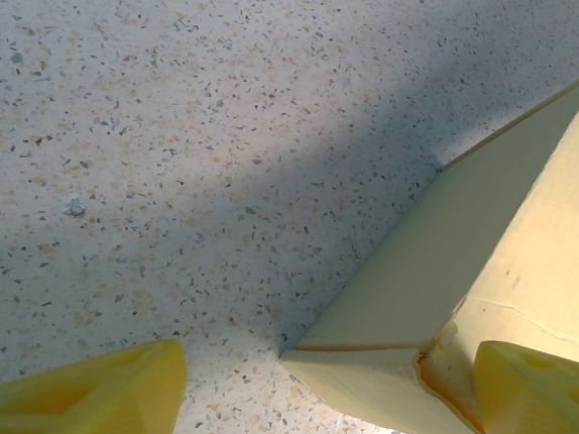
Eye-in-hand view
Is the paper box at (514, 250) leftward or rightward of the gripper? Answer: right
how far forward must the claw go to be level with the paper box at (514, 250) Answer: 1.0 in
